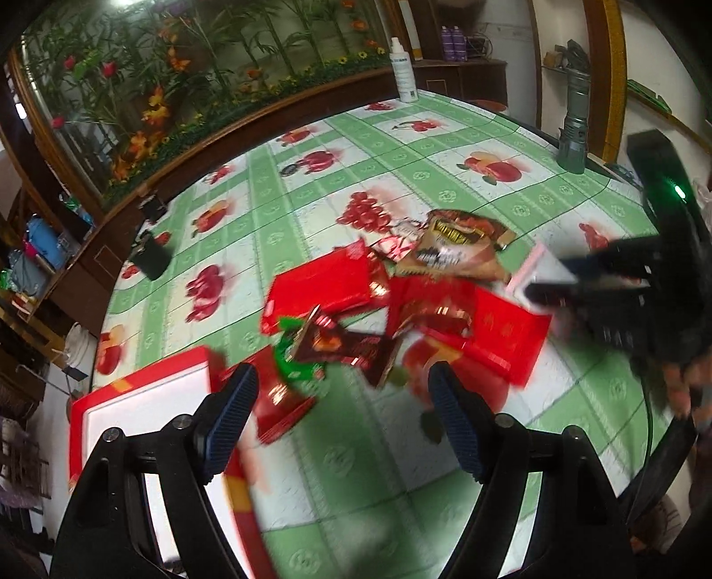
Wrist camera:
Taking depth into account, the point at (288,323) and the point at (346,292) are 0.056 metres apart.
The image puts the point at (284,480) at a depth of 0.159 metres.
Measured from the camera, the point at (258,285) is 0.284 metres away.
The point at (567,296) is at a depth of 0.137 metres.
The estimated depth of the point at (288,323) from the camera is 0.222 metres.
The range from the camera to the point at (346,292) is 0.207 metres.
